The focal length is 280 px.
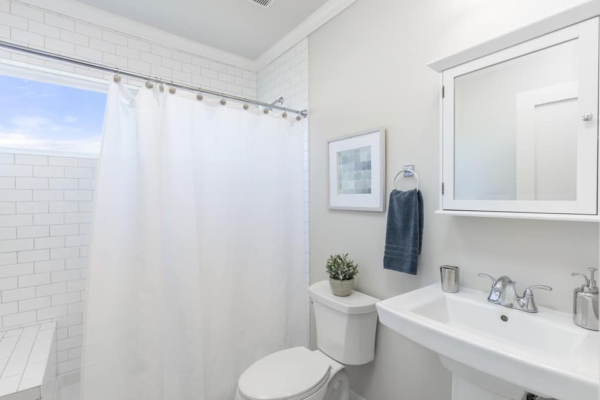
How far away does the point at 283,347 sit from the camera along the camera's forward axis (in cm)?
216

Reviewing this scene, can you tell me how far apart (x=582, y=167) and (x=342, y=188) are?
1.19 meters

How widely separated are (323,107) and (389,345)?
1.62 metres

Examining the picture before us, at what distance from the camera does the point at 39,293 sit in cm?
191

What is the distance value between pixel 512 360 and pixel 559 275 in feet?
1.68

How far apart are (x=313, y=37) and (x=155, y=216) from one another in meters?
1.71

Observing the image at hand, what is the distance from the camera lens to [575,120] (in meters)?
0.94

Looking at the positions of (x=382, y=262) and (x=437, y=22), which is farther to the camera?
(x=382, y=262)

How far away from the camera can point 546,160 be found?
3.34 feet

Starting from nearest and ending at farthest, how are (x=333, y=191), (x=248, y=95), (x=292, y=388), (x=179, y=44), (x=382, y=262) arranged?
(x=292, y=388) < (x=382, y=262) < (x=333, y=191) < (x=179, y=44) < (x=248, y=95)

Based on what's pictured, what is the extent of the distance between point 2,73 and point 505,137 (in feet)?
9.55

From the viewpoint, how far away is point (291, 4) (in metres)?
1.98

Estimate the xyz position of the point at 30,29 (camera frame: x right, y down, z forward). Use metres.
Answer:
(-1.76, -1.12, 1.86)

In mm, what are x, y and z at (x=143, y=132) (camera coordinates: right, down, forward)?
(-870, -377, 1576)

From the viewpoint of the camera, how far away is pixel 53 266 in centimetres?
195

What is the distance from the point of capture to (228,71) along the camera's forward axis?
2713 mm

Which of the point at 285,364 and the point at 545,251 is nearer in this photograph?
the point at 545,251

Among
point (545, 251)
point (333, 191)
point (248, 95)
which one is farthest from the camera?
point (248, 95)

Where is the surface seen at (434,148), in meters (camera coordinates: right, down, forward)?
(0.67, -0.26, 1.41)

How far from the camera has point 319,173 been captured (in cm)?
215

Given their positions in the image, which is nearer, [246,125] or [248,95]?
[246,125]

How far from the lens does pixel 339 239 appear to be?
1980 mm

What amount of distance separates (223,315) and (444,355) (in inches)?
54.6
